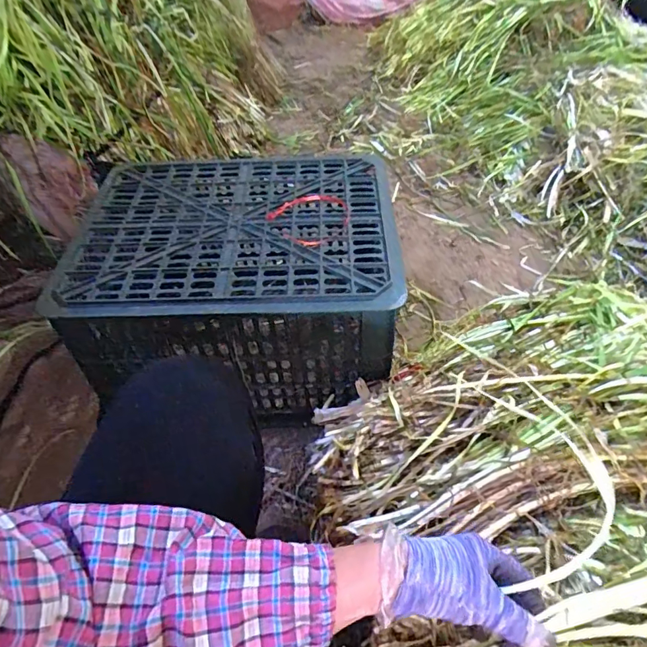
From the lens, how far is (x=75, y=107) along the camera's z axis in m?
0.833

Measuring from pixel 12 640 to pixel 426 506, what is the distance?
0.414 m

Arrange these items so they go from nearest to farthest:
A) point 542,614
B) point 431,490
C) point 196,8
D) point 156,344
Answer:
point 542,614 → point 431,490 → point 156,344 → point 196,8

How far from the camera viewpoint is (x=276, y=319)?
0.607m

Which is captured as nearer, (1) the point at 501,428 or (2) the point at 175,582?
(2) the point at 175,582

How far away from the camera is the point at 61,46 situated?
2.512 feet

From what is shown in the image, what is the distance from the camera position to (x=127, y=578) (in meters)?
0.311

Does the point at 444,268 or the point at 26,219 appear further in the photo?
the point at 444,268

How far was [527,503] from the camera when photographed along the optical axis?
509mm

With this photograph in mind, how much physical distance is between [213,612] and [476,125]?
1456mm

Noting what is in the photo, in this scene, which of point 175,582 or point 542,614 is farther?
point 542,614

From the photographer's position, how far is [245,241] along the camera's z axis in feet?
2.251

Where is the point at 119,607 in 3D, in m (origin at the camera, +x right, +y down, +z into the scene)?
(-0.134, 0.186, 0.300)

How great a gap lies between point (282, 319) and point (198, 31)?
3.479 ft

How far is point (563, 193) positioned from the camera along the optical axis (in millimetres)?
1186

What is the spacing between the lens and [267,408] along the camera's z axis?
2.584ft

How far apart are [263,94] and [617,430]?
158.2 centimetres

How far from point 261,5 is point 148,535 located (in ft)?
8.348

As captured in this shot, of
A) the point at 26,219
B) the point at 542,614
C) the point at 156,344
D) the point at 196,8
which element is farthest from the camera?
the point at 196,8

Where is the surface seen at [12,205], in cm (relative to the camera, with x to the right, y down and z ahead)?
(-60.1, -22.8, 88.3)

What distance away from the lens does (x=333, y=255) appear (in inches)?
25.86

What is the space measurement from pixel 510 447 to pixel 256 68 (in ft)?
4.805

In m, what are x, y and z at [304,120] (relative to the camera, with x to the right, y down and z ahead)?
(-0.068, -0.712, 1.602)
